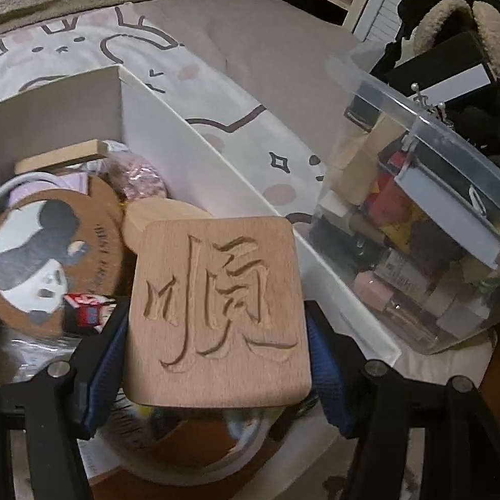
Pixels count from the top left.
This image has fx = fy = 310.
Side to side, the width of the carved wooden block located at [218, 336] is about 6.0 centimeters.
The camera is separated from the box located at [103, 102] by 26.4 centimeters.
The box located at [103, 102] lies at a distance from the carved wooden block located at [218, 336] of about 24.9 centimeters.
